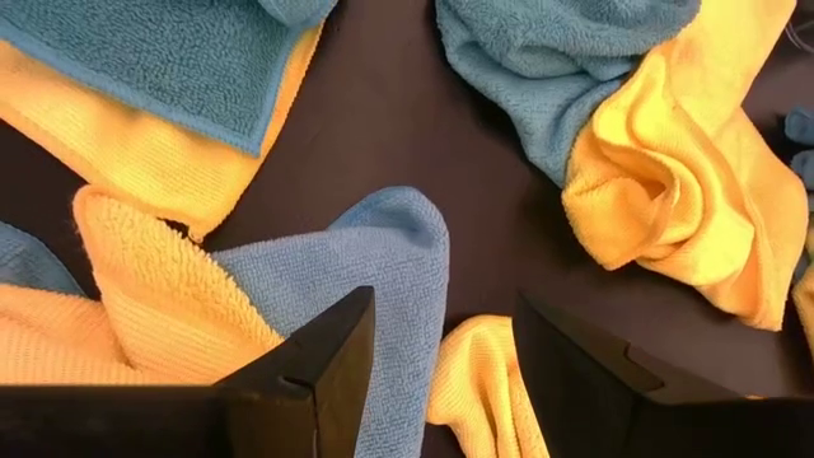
The forward distance from the fingertips along the gripper's axis to the blue towel seen at <382, 256> is 5.8 cm.
Relative to the end effector, the blue towel seen at <382, 256> falls on the left.
